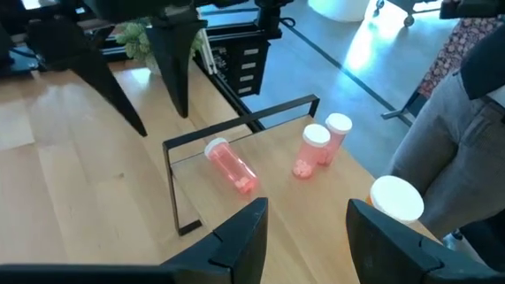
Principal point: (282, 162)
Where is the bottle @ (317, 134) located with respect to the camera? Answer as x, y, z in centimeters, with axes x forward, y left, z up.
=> (32.3, -3.8, 3.2)
